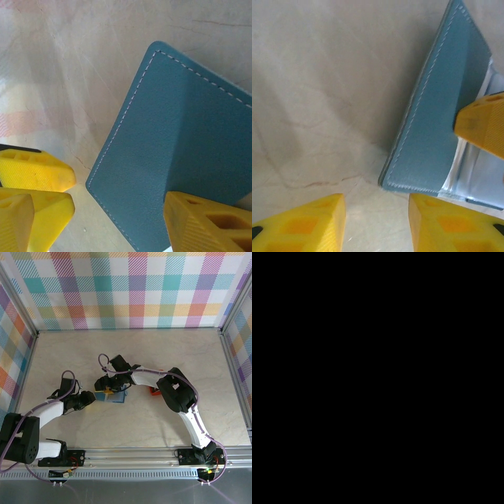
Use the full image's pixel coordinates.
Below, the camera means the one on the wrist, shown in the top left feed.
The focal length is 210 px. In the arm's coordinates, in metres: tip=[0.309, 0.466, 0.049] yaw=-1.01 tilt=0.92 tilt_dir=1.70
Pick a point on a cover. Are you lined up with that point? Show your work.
Cover: at (181, 142)
Spot straight below the gripper: (131, 190)
Gap right in the image ≈ 0.027 m
Gap up in the image ≈ 0.030 m
Image right, in the arm's axes = (cos(yaw), sin(yaw)) = (cos(-1.01), sin(-1.01)) = (0.532, -0.847)
Image up, in the arm's axes = (-sin(yaw), cos(yaw)) = (0.847, 0.532)
Move = gap right × image right + gap up × image up = 0.027 × (0.532, -0.847) + 0.030 × (0.847, 0.532) = (0.040, -0.007) m
Goal = tip + move = (0.309, 0.466) + (0.040, -0.007) = (0.349, 0.459) m
Distance to move = √(0.040² + (-0.007)²) = 0.041 m
Lined up (within 0.02 m)? 0.041 ≥ 0.02, so no
